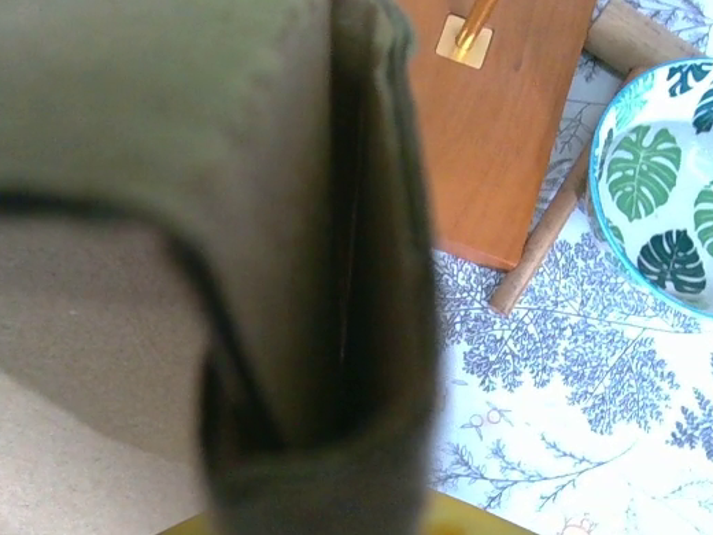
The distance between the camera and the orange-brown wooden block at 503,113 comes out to 11 inches.
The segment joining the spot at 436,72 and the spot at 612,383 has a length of 7 inches.
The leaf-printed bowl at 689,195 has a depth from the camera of 11 inches.
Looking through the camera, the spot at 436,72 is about 11 inches away.
